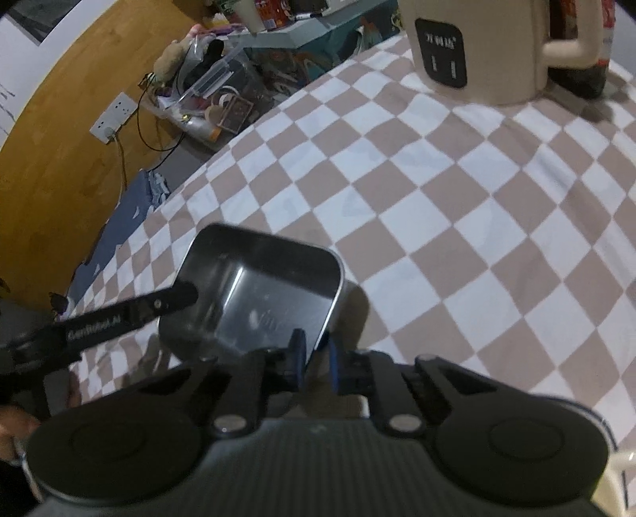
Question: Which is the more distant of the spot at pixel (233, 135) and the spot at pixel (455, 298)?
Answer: spot at pixel (233, 135)

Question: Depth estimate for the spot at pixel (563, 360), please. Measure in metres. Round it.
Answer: 0.12

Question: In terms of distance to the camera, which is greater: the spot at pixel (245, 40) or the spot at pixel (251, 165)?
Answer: spot at pixel (245, 40)

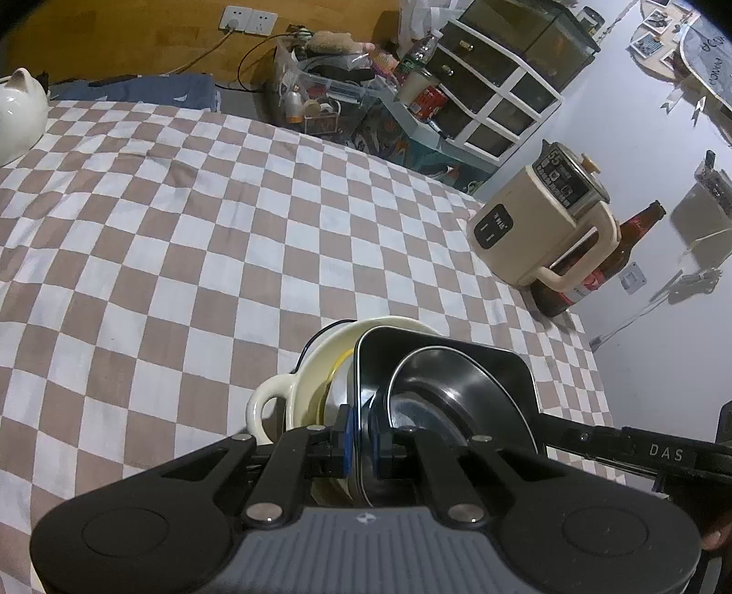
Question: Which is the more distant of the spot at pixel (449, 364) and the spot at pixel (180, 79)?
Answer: spot at pixel (180, 79)

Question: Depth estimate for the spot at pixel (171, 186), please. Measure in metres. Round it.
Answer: 0.30

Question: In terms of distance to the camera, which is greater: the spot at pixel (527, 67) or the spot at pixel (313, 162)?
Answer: spot at pixel (527, 67)

